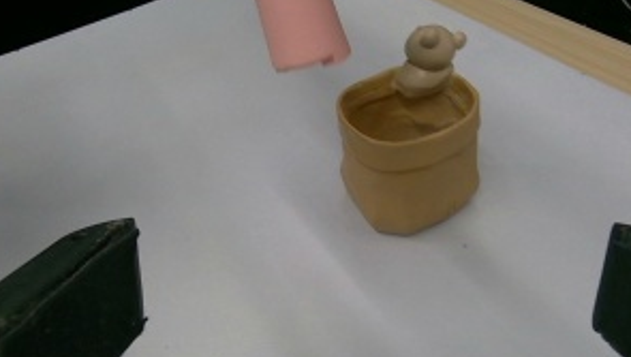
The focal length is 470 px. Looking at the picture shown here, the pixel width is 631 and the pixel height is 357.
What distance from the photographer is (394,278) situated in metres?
0.27

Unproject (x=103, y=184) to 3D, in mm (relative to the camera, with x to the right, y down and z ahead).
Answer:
(-158, 5, 348)

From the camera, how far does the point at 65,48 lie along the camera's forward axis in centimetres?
50.3

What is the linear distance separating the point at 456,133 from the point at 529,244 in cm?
8.9

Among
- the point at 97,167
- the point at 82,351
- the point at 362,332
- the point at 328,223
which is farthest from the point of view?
the point at 97,167

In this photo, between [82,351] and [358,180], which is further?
[358,180]

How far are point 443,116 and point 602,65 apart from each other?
0.748 ft

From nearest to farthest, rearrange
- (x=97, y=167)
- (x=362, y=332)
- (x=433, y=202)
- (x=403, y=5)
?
1. (x=362, y=332)
2. (x=433, y=202)
3. (x=97, y=167)
4. (x=403, y=5)

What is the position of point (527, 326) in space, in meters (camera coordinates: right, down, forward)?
(0.110, 0.077, 0.237)

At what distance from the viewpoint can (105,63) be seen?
47.0cm

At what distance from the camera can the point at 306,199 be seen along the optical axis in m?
0.32

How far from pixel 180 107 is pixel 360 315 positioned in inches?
9.70

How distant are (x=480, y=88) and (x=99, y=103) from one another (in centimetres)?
33.0

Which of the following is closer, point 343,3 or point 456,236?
point 456,236

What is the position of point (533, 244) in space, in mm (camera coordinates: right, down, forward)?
(129, 39, 270)

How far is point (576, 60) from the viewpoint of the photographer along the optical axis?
1.389ft

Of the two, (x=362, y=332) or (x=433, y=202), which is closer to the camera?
(x=362, y=332)

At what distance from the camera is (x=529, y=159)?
317 millimetres

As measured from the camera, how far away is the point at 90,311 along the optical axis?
0.07 meters

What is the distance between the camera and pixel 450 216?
0.29 metres

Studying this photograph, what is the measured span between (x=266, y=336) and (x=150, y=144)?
0.20 m

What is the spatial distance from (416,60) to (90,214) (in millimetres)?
243

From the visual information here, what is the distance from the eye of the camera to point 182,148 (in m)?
0.37
